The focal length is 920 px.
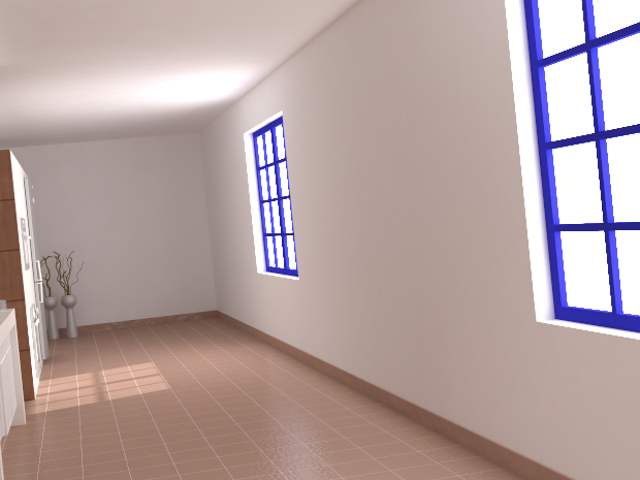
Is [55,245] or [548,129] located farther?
[55,245]

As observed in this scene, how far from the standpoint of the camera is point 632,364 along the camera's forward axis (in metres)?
3.26

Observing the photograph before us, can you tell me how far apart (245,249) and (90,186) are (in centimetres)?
304

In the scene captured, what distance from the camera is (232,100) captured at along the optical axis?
937cm

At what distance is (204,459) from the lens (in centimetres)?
485

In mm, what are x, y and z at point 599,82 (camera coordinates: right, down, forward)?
(1024, -582, 3459)

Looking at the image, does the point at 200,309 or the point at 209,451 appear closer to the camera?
the point at 209,451

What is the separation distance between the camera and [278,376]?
23.8 ft

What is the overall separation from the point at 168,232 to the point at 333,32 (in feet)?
21.3

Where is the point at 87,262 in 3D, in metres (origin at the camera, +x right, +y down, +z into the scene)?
(-3.05, 0.30, 11.80)

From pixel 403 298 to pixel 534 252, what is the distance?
1567mm

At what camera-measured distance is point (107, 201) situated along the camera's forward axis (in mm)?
11877

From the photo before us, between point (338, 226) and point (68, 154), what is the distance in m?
6.36

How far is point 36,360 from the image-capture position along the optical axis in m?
7.63

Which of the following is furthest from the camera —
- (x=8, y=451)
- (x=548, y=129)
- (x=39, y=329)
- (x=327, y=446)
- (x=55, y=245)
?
(x=55, y=245)

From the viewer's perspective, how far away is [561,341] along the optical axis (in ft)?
12.2

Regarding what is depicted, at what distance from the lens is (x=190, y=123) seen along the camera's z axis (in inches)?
433

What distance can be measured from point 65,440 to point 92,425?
372mm

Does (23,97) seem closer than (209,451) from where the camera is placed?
No

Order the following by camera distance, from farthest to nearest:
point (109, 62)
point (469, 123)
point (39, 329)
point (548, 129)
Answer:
point (39, 329) → point (109, 62) → point (469, 123) → point (548, 129)

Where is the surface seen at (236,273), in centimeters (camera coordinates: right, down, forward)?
(-96, 38, 1052)

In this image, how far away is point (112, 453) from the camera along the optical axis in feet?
16.9

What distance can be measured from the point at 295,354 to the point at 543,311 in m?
4.37
